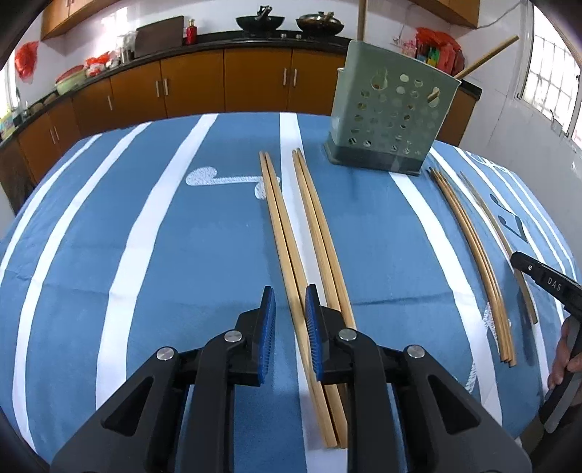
Between the spot at <205, 225> and the spot at <187, 159>, which is at greater depth?
Answer:
Seen from the camera, of the spot at <205, 225> and the spot at <187, 159> the further one is the spot at <187, 159>.
Tell me how far into the scene the blue cloth at pixel <146, 236> sits, measured from the camera. Answer in metres.
Answer:
From the lens, the blue cloth at pixel <146, 236> is about 0.156 meters away.
Tell me whether the spot at <317, 73> is closer to the camera than the spot at <275, 163>. Reply YES or NO.
Answer:
NO.
Find which of the spot at <188, 331> and the spot at <324, 378> lies farther from the camera.
Answer:
In this photo, of the spot at <188, 331> and the spot at <324, 378>, the more distant one is the spot at <188, 331>.
What's the depth to the spot at <215, 215> (metres)?
Answer:
The distance from the camera to the spot at <215, 215> is 0.177 meters.
